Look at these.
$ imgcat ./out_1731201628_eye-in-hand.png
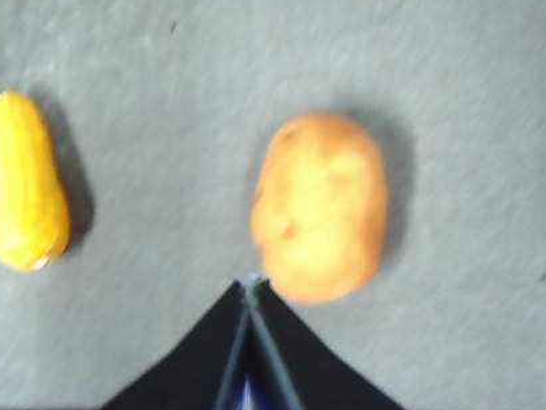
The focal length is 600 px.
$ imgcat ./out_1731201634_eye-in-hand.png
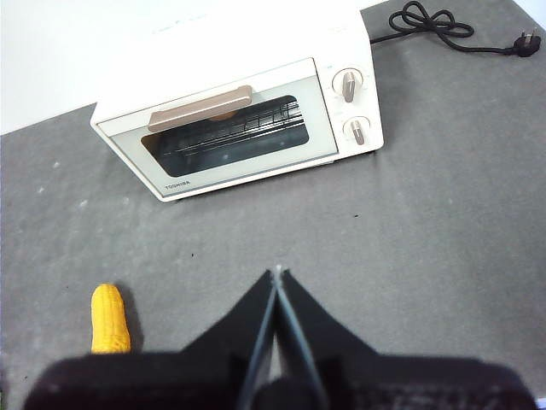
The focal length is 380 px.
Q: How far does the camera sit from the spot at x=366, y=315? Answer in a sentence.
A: The camera is 44.6 centimetres from the spot at x=366, y=315.
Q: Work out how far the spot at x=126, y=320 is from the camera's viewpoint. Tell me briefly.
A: 53.8 centimetres or so.
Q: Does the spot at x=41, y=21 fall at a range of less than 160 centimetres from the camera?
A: yes
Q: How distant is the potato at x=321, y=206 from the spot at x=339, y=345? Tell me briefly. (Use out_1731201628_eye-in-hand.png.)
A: Roughly 8.0 centimetres in a straight line.
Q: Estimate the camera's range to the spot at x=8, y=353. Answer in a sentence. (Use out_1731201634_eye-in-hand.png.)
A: The depth is 56.1 centimetres.
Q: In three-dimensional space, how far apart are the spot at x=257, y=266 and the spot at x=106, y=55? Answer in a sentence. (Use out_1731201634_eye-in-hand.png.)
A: My estimate is 61.7 centimetres.
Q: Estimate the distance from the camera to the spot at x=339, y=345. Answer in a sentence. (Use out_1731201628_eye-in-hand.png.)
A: The depth is 30.5 centimetres.
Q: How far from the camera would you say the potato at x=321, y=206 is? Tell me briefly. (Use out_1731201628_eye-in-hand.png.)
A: Close to 26.5 centimetres.
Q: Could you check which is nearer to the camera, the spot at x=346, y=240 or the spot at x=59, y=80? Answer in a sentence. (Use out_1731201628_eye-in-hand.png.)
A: The closer one is the spot at x=346, y=240.
